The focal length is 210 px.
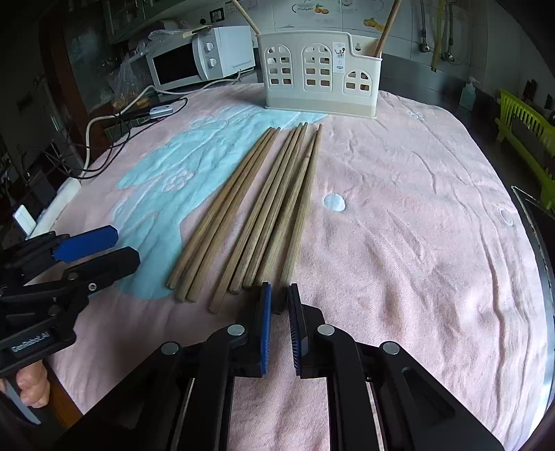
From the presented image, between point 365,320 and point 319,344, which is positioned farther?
point 365,320

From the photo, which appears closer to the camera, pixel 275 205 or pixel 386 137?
pixel 275 205

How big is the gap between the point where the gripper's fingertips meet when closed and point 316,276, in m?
0.027

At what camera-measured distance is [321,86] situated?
268mm

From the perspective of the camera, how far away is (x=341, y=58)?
0.219 meters

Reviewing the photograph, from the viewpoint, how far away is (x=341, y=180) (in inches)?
7.48

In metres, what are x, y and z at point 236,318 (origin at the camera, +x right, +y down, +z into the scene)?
(-0.024, 0.050, 0.120)

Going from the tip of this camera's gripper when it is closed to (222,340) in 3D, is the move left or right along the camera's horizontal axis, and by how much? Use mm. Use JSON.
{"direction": "left", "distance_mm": 22}

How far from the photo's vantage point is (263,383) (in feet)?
0.318

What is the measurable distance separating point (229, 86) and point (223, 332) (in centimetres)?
65.4

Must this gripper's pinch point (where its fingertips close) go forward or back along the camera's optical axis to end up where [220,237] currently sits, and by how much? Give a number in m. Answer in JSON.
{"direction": "forward", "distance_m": 0.031}

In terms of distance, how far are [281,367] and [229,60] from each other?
3.222ft

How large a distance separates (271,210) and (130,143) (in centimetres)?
37.6

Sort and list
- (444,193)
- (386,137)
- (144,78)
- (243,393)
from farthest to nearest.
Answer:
(144,78)
(386,137)
(444,193)
(243,393)

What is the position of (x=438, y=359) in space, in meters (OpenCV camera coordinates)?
(0.101, 0.077, 0.087)

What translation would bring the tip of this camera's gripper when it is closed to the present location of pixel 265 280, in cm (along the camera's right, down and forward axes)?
(-0.8, -0.8, 0.7)

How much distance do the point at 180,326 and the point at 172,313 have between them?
1.2 cm

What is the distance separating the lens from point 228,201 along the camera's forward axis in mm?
183

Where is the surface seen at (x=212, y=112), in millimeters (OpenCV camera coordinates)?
(-125, -241, 354)

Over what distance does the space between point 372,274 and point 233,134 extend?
25.2 cm

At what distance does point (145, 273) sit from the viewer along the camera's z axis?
0.488 feet

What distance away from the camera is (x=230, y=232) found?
0.539ft

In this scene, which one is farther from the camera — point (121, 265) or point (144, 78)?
point (144, 78)

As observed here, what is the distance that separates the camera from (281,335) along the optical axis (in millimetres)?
114

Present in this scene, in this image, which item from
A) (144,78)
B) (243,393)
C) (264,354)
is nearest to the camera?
(264,354)

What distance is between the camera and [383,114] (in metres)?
0.298

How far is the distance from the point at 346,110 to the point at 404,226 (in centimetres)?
23.7
